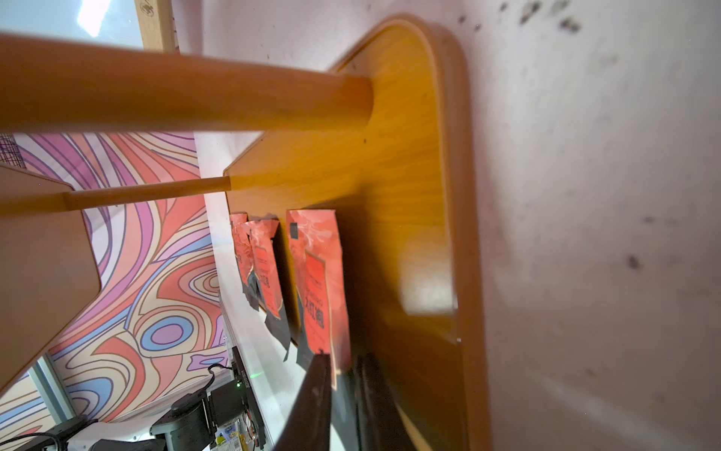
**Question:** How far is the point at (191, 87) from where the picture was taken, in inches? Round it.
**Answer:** Roughly 2 inches from the viewpoint.

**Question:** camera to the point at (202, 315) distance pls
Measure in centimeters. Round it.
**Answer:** 75 centimeters, roughly.

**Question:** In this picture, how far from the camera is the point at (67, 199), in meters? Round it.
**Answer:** It's 0.20 meters away.

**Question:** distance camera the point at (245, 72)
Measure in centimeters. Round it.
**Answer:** I'd estimate 6 centimeters.

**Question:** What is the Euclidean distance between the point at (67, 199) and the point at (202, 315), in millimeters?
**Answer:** Around 640 millimeters.

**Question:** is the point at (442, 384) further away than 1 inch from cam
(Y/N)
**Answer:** Y

